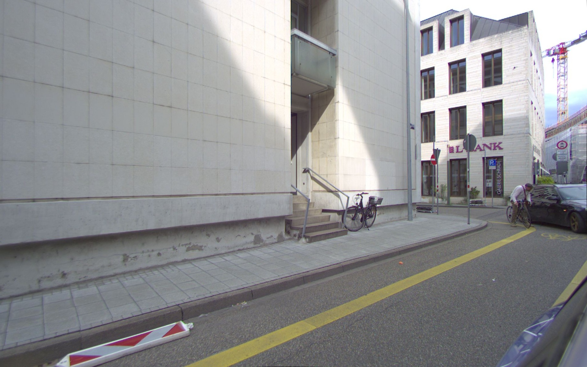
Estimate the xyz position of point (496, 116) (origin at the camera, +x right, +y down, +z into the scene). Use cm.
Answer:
(1558, -462, 2292)

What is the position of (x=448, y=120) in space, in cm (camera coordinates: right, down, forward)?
(1308, -471, 2506)

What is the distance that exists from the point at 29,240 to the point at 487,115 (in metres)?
27.5

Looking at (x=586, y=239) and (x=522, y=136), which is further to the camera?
(x=522, y=136)

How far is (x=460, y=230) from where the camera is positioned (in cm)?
941

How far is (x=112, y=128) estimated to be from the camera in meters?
4.67

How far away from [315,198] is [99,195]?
6.08 metres

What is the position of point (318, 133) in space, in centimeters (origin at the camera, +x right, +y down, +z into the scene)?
(90, -138, 934)

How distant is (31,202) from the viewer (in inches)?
156

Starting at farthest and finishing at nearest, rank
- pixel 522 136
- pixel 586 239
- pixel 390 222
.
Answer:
pixel 522 136 → pixel 390 222 → pixel 586 239

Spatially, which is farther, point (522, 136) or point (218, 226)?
point (522, 136)

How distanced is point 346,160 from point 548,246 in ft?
17.2

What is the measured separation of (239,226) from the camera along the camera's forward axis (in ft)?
21.1

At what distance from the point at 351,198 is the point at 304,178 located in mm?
1571

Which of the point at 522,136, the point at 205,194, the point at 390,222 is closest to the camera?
the point at 205,194

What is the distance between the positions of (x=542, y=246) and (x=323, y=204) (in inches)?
213

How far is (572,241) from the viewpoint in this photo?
7.73 metres

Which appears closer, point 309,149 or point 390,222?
point 309,149

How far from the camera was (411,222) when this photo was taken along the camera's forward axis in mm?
10737

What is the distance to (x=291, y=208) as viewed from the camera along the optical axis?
333 inches

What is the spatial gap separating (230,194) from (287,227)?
87.0 inches

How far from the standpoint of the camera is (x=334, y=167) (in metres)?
8.93

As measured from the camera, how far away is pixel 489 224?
11.3 meters
